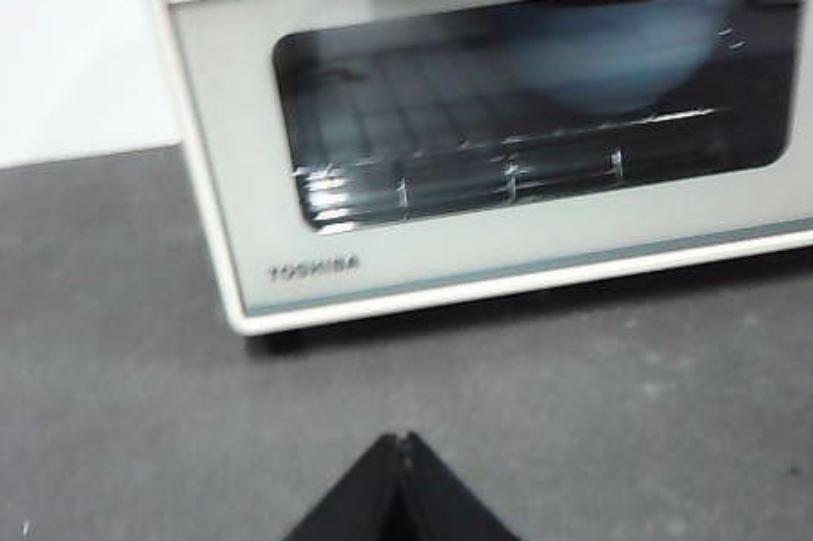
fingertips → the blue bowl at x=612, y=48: 26.7 centimetres
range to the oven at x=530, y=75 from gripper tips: 25.3 centimetres
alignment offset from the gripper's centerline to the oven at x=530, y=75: 5.4 centimetres right, 3.6 centimetres up
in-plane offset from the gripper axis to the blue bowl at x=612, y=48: 8.7 centimetres right, 4.7 centimetres up
